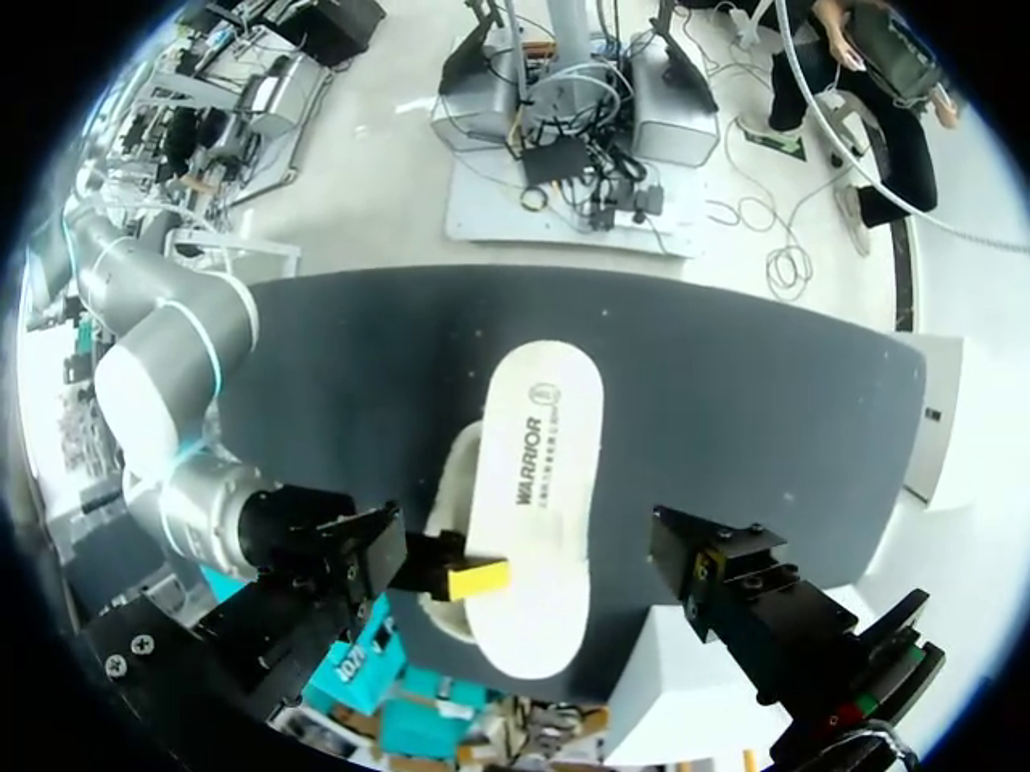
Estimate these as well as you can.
Question: Measure the width of the insole near column 541, row 484 from the image. Reply in plain English.
Answer: Probably around 2.7 inches.

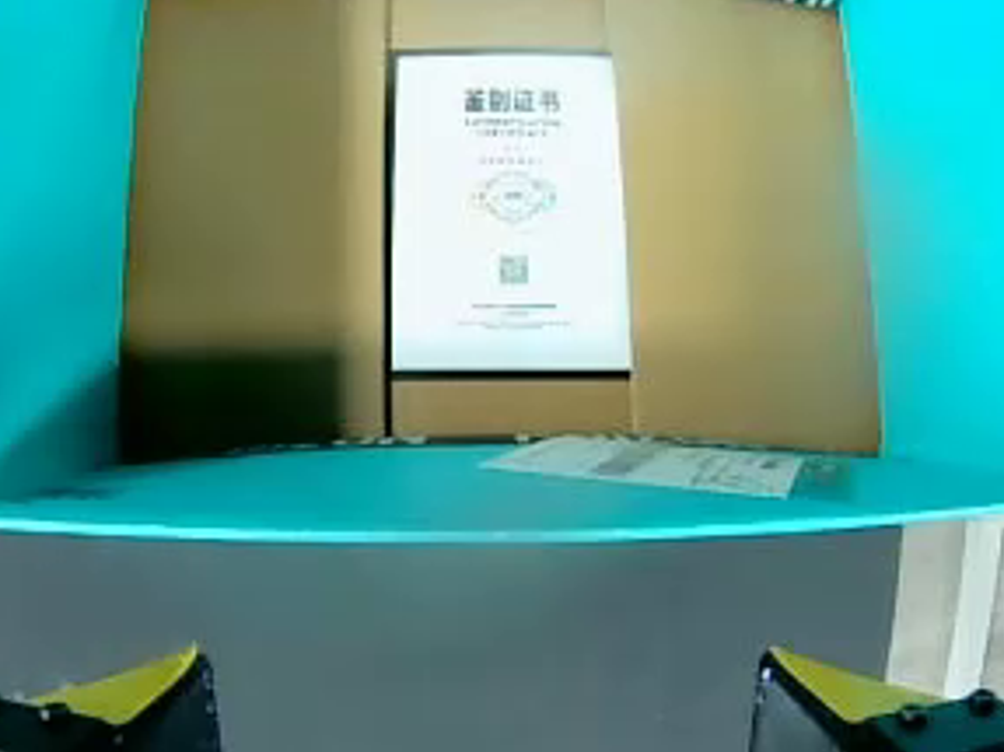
Question: Measure the width of the white printed card near column 508, row 208 from the image. Reply in plain English.
Answer: Probably around 4.4 inches.

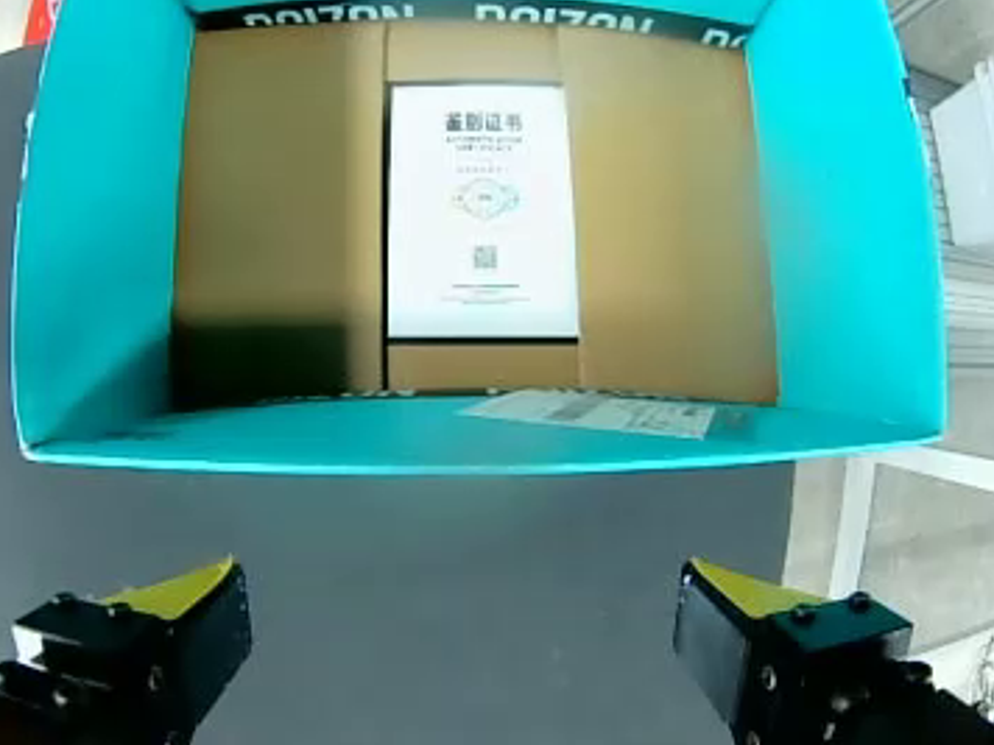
Question: Measure the width of the white leaflet near column 478, row 207 from the image. Reply in plain English.
Answer: Probably around 4.4 inches.

